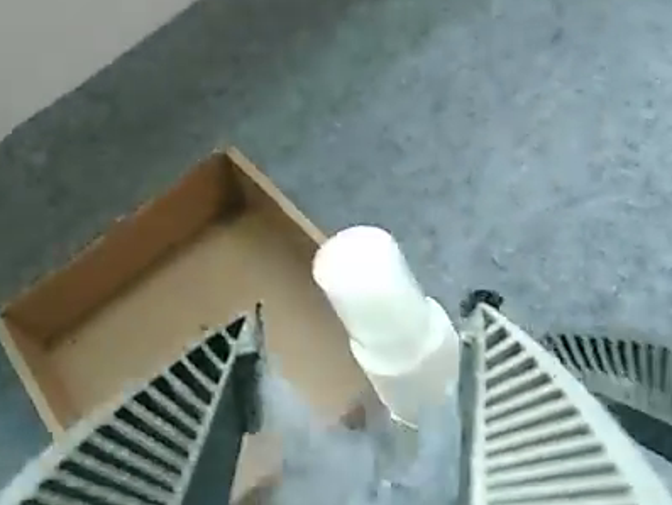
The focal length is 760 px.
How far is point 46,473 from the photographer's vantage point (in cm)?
9.1

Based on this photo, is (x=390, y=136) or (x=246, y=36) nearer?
(x=390, y=136)

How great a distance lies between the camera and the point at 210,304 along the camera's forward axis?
1.331 ft

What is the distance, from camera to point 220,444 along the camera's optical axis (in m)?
0.113

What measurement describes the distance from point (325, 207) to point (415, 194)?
0.165ft

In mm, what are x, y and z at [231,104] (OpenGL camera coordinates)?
(-67, 95, -480)

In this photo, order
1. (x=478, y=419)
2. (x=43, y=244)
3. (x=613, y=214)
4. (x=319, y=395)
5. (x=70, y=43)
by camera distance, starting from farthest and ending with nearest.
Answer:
1. (x=70, y=43)
2. (x=43, y=244)
3. (x=613, y=214)
4. (x=319, y=395)
5. (x=478, y=419)

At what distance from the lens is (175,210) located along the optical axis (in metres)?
0.411

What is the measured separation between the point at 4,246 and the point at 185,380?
14.87 inches

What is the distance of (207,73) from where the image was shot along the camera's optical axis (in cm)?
49.8

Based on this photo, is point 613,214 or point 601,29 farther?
point 601,29

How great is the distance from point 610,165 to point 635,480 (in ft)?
1.151

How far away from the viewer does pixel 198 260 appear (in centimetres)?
42.1

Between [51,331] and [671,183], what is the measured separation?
1.093 feet

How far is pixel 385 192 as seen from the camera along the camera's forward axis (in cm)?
42.8

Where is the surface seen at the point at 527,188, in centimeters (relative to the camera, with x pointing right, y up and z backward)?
(10.2, 3.4, -41.5)

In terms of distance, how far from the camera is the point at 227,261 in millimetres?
418

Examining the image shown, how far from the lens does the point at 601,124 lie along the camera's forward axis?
1.409ft

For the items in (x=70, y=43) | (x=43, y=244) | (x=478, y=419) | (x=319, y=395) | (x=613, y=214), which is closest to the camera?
(x=478, y=419)

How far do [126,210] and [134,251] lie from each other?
48 millimetres

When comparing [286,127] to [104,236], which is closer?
[104,236]

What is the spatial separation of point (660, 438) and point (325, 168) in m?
0.290

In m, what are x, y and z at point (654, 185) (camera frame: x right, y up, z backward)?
(0.163, 0.035, -0.406)
